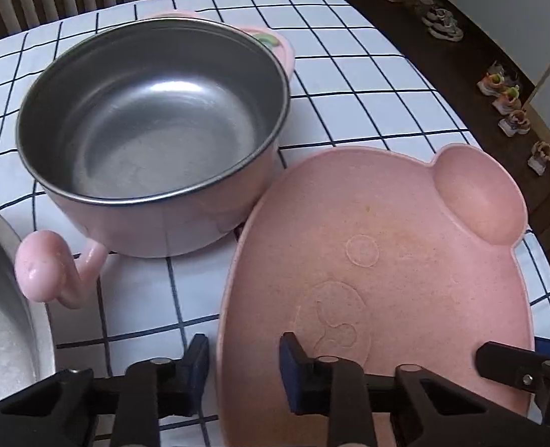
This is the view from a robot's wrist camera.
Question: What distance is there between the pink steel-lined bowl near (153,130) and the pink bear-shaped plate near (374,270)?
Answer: 5.5 inches.

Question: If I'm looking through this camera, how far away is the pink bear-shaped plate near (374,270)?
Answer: 7.4 inches.

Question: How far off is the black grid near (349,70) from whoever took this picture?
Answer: 11.3 inches.

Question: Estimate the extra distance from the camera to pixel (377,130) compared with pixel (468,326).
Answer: 3.1 inches.

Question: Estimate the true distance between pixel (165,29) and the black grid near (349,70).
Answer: 6.3 inches.

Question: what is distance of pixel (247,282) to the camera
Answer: 6.3 inches.

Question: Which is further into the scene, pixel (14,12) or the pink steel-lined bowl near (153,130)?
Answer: Pixel (14,12).

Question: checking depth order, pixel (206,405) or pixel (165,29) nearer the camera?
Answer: Pixel (206,405).

